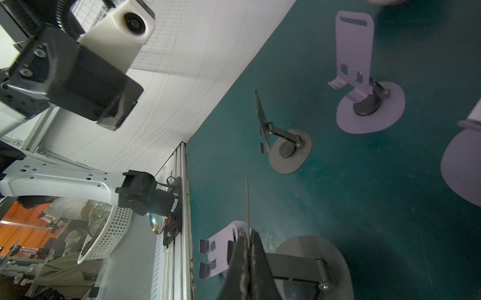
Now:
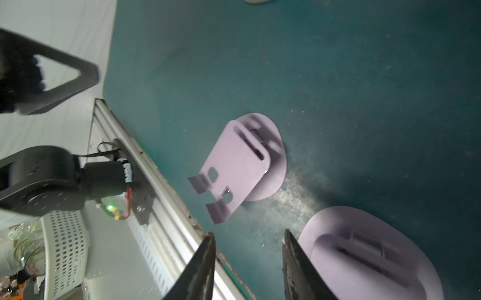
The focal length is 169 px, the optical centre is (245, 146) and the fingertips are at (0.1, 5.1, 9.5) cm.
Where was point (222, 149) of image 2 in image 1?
[223, 235]
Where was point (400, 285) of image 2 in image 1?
out of view
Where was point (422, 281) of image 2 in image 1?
out of view
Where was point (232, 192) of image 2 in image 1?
[216, 264]
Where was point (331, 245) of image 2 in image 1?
out of view
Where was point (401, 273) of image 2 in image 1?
out of view
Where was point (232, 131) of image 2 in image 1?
[231, 229]
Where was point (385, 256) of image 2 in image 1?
out of view
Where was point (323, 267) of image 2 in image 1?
out of view
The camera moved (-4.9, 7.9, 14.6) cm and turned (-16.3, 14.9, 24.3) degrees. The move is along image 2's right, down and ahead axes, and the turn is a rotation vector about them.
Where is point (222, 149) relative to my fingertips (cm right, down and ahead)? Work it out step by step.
In image 1: (223, 235)
Lens distortion: small, but non-square pixels can throw off triangulation
Depth by eye ≈ 17.4 cm
Right of the camera = (x − centre x) × depth / focal length = (222 − 245) × 17.4 / 169 = -2.4 cm
Down from the camera = (y − centre y) × depth / focal length = (149 − 146) × 17.4 / 169 = 0.3 cm
Offset = (right, down, depth) − fingertips = (-2.4, 0.3, 17.4) − (0.1, 5.1, 9.5) = (-2.5, -4.8, 7.9) cm
Would the fingertips close on that exact spot? no
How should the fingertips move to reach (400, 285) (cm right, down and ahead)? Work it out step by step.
In image 1: out of view, so can't triangulate
Depth by eye ≈ 9.5 cm
Right of the camera ≈ 8.7 cm
Down from the camera ≈ 7.3 cm
Offset = (right, down, depth) − fingertips = (8.7, 7.3, 9.5) − (0.1, 5.1, 9.5) = (8.6, 2.2, 0.0) cm
Would the fingertips close on that exact spot? no
